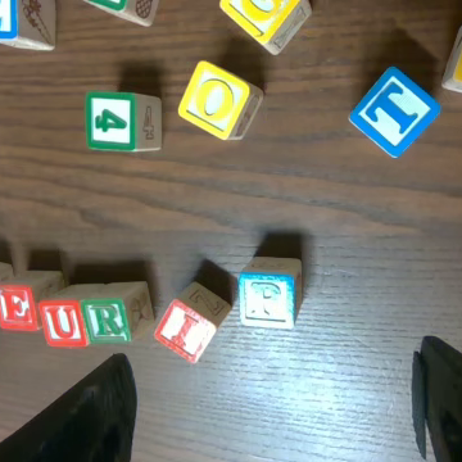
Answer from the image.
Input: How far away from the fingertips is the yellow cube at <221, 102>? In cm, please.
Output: Around 14.8 centimetres to the yellow cube at <221, 102>.
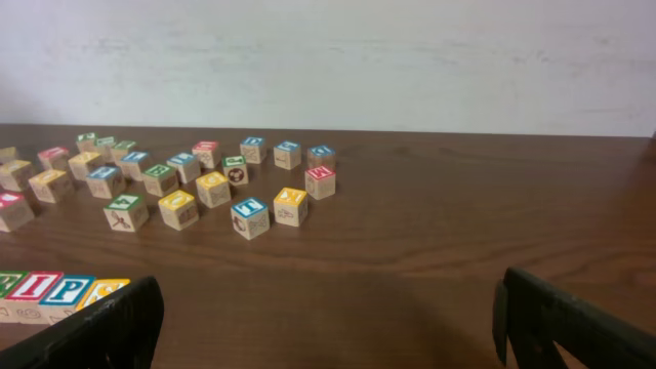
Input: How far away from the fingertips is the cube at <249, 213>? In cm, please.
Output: Around 26.8 centimetres to the cube at <249, 213>.
